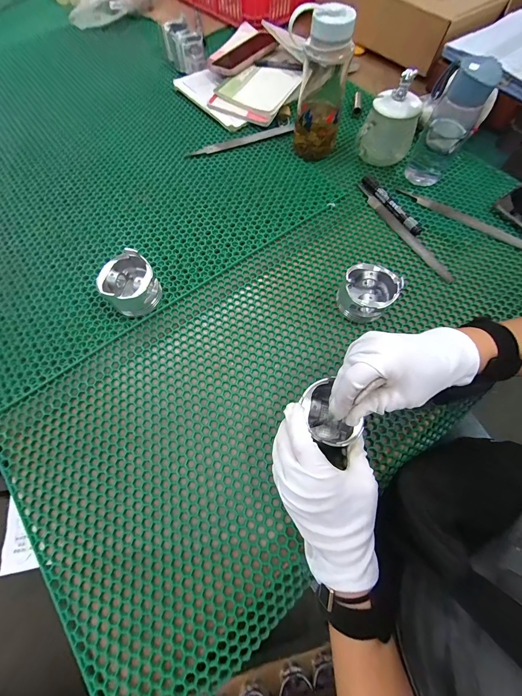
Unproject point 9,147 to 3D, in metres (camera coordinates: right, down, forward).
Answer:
(-0.492, -0.393, 0.524)

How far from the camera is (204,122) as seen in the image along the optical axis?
55.5cm

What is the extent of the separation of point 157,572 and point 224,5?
1.160 metres

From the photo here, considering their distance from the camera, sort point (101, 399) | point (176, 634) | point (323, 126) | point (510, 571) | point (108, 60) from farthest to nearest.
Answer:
point (108, 60) → point (323, 126) → point (101, 399) → point (176, 634) → point (510, 571)

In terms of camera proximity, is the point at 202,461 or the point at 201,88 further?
the point at 201,88

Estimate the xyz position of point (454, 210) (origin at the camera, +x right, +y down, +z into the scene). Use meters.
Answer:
(0.336, -0.239, 0.464)

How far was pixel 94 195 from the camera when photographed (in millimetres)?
476

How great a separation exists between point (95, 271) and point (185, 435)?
0.950ft

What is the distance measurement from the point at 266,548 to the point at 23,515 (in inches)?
10.68

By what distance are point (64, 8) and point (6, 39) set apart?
18.8 centimetres

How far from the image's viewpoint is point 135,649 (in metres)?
0.256

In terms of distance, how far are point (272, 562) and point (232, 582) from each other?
0.044 m

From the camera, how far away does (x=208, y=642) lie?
0.258 metres

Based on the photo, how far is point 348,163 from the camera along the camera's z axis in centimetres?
51.4

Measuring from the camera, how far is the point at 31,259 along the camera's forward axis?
1.385 ft

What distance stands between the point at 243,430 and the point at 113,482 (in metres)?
0.160

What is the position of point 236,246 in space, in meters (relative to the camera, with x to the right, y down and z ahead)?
(-0.040, -0.165, 0.434)

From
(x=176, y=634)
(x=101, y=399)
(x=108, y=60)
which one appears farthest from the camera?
(x=108, y=60)

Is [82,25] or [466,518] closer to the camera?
[466,518]

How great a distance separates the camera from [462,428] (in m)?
0.420

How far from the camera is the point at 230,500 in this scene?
30.2 cm

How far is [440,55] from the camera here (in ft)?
1.726

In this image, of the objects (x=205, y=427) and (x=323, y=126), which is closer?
(x=205, y=427)
